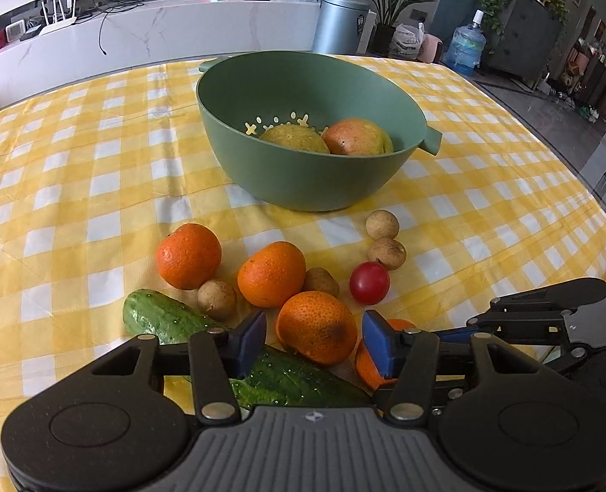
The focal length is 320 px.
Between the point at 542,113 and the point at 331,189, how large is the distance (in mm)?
3139

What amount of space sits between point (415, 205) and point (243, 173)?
16.9 centimetres

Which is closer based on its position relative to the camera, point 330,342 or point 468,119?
point 330,342

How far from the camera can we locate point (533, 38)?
203.0 cm

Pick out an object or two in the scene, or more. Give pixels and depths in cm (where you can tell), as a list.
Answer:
- red tomato [369,282]: 21.0 cm
- grey bin [340,23]: 133.7 cm
- yellow-green fruit [295,140]
- white counter [162,36]: 121.4 cm
- green bowl [303,178]: 20.9 cm
- cucumber [166,317]: 15.8 cm

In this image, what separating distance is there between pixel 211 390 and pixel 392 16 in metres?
2.312

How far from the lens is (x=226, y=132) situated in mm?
195

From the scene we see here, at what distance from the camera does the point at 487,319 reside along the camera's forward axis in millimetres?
169

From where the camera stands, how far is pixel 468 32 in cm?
181.1

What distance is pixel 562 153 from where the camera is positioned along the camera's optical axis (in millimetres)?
1680

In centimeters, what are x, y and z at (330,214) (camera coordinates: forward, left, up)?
(27.1, -2.3, 2.7)

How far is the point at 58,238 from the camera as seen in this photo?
20.8 cm

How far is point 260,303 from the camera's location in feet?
0.620

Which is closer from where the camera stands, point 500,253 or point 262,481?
point 262,481

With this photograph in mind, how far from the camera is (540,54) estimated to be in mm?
2245

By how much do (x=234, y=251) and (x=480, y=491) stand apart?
8.49 inches

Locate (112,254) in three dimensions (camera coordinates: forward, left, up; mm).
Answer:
(211, 144, -7)

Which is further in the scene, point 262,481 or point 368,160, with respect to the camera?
point 368,160
